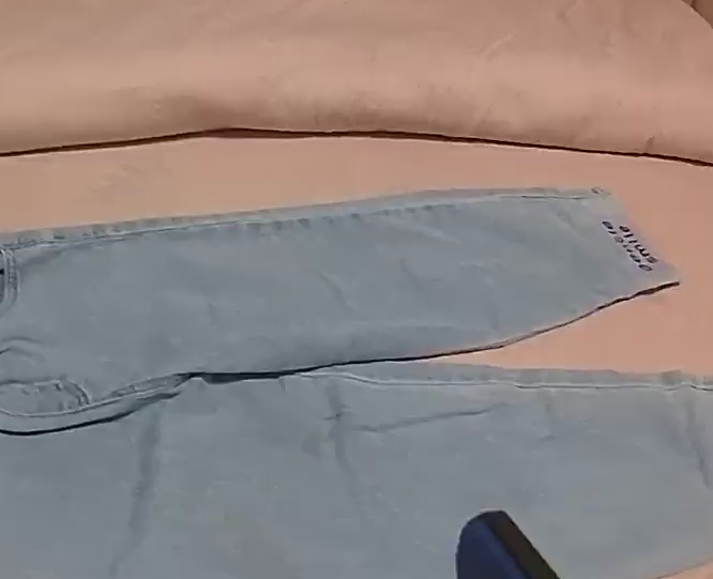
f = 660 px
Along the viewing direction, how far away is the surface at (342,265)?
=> 507 millimetres or so.
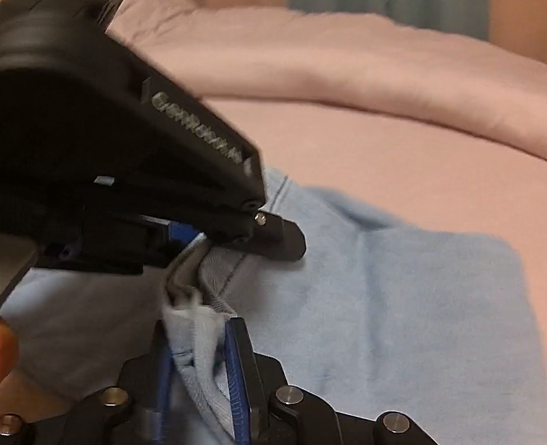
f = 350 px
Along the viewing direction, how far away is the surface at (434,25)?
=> 968 millimetres or so.
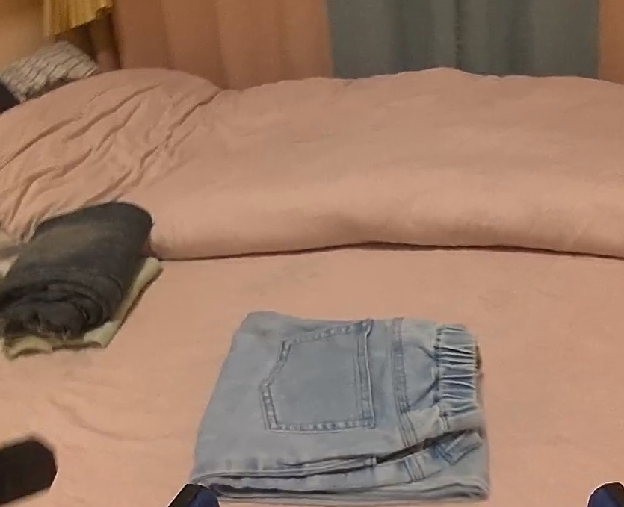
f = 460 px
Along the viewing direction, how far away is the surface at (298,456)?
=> 336 millimetres or so.
